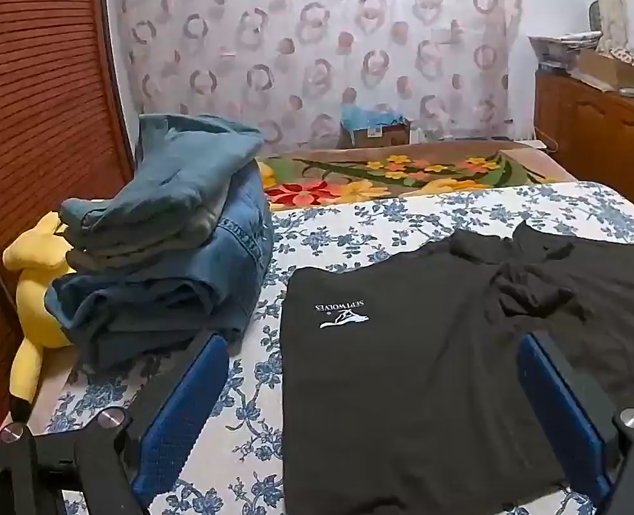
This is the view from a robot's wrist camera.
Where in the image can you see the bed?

(380, 220)

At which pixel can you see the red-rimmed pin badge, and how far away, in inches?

I don't see any red-rimmed pin badge in this image.

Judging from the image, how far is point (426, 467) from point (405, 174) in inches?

46.0 inches

